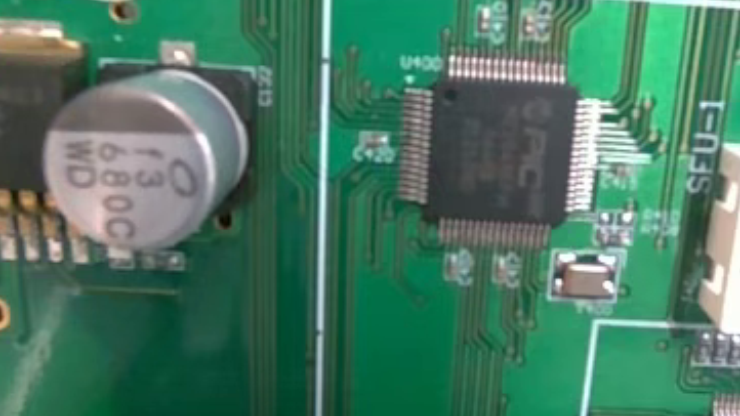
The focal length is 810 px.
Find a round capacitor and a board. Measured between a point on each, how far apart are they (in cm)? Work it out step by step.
Round capacitor: pixel (140, 162), depth ≈ 4.6 cm
Board: pixel (365, 373), depth ≈ 6.1 cm
Gap across the image ≈ 1.9 cm
Depth gap = 6.1 − 4.6 = 1.5 cm
Distance = √(gap across the image² + depth gap²) = √(1.9² + 1.5²) = 2.4 cm
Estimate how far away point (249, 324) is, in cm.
5.9
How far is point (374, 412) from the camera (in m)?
0.062
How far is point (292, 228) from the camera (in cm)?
5.7
